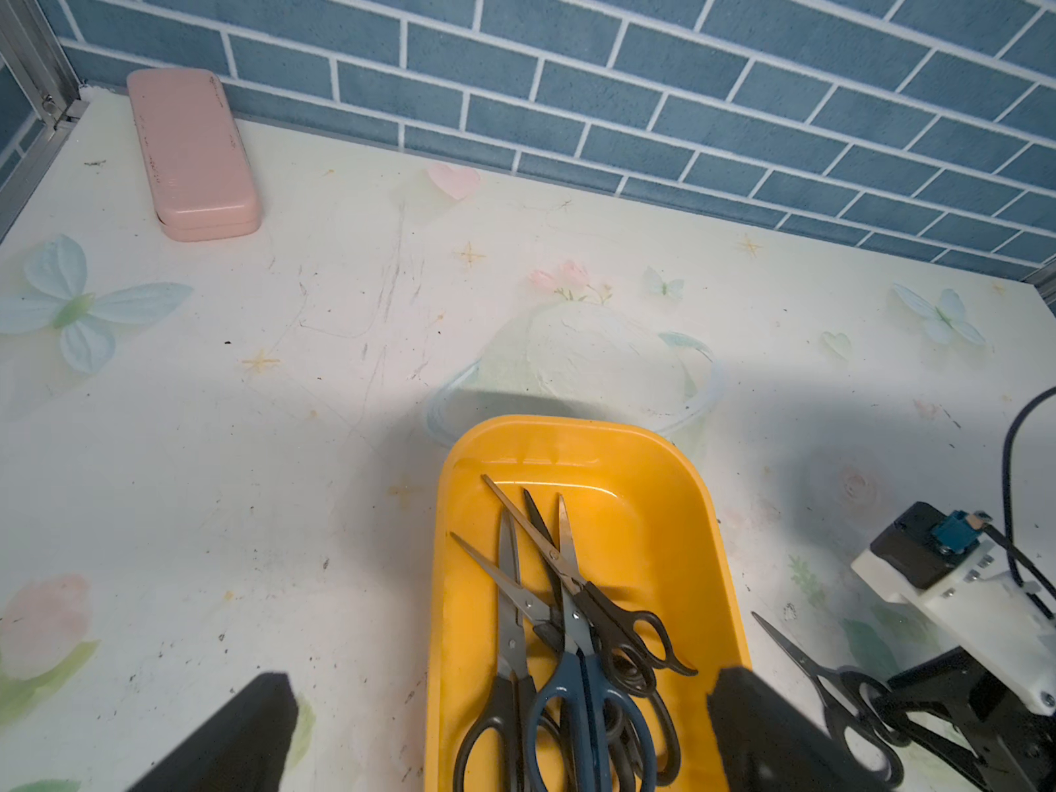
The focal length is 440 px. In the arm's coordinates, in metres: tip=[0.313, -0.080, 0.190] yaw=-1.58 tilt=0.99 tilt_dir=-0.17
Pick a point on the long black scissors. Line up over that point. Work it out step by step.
Long black scissors: at (847, 680)
Spot straight below the gripper: (438, 675)
Gap right in the image ~ 0.288 m
Gap up in the image ~ -0.004 m
Image right, in the arm's axes = (cos(yaw), sin(yaw)) = (cos(-1.58), sin(-1.58)) = (-0.009, -1.000)
Image up, in the arm's axes = (-sin(yaw), cos(yaw)) = (1.000, -0.009)
Move = gap right * image right + gap up * image up = 0.288 * (-0.009, -1.000) + (-0.004) * (1.000, -0.009) = (-0.007, -0.288) m
Target = tip + move = (0.313, -0.080) + (-0.007, -0.288) = (0.306, -0.368) m
Length of the move = sqrt((-0.007)**2 + (-0.288)**2) = 0.288 m
Lined up before the move (within 0.02 m)? 0.288 >= 0.02, so no
